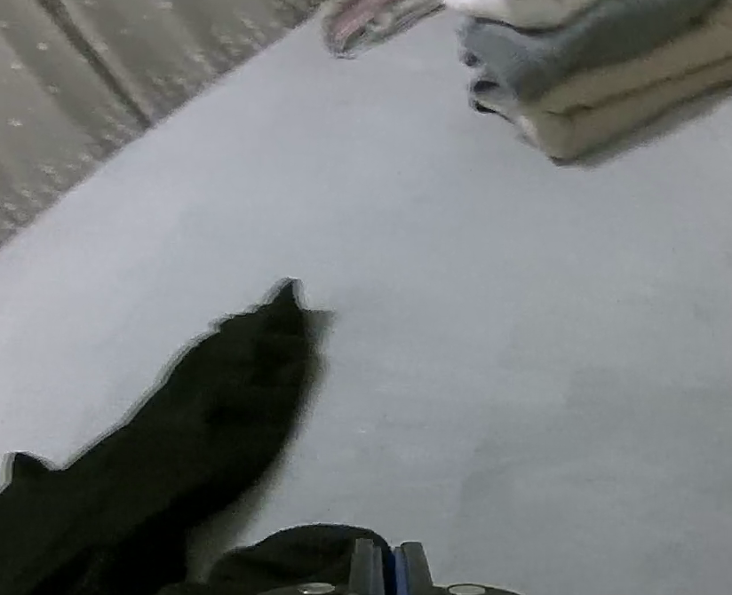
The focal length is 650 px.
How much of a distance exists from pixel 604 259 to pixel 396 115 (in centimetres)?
36.9

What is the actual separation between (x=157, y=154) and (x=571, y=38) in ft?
3.230

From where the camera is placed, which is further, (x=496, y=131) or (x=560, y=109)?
(x=496, y=131)

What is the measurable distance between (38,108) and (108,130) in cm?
31.9

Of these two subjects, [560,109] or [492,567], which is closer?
[492,567]

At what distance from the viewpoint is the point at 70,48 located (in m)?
2.292

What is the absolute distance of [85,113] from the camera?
2430 mm

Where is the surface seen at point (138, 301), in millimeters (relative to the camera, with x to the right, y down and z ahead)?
(-228, -1, 639)

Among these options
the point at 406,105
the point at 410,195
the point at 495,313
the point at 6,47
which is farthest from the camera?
the point at 6,47

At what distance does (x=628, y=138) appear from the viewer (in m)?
0.393

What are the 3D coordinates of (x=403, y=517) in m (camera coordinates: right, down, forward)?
(0.015, 0.089, 0.259)

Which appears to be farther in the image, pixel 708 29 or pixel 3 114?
pixel 3 114

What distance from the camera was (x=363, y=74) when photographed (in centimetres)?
83.4

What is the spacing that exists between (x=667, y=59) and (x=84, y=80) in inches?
97.93

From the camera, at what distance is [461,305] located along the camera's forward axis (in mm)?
351

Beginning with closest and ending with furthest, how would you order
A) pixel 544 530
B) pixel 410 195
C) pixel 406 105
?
pixel 544 530
pixel 410 195
pixel 406 105

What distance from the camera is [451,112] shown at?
571 millimetres

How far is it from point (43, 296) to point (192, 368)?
63.2 centimetres

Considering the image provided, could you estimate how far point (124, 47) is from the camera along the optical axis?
233.1 centimetres

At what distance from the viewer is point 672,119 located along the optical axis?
1.256ft

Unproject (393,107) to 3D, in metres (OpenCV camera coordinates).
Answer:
(0.028, -0.197, 0.663)

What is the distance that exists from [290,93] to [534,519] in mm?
856

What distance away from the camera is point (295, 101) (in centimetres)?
90.6
